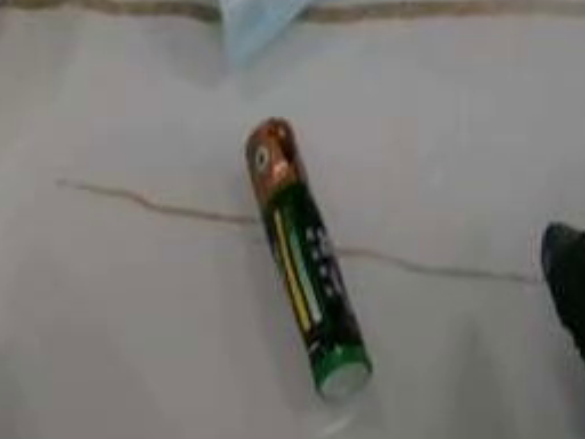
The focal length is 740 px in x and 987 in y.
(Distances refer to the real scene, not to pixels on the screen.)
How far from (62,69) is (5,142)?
0.064ft

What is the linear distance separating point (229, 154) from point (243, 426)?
0.05m

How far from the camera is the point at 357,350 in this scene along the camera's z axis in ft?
0.41

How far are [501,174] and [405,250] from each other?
0.084 feet

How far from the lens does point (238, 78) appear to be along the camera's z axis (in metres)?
0.16

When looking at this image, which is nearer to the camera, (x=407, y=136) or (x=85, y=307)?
(x=85, y=307)

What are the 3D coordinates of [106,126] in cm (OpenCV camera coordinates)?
(-3.9, -1.4, 15.2)

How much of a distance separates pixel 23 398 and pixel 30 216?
3.1cm

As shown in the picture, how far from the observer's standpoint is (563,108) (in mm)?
166

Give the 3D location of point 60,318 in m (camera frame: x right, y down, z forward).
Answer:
(-0.042, 0.014, 0.129)

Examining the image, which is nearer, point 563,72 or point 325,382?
point 325,382

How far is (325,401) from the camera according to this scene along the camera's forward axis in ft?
0.42

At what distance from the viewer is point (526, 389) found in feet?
0.43

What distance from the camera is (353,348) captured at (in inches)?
4.92

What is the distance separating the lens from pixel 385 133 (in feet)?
0.52

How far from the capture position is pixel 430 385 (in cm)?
13.1

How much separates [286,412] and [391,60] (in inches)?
2.77

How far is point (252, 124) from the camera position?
6.17 inches

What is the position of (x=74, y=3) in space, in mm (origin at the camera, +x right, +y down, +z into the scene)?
(-52, -38, 170)

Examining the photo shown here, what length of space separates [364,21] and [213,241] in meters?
0.06
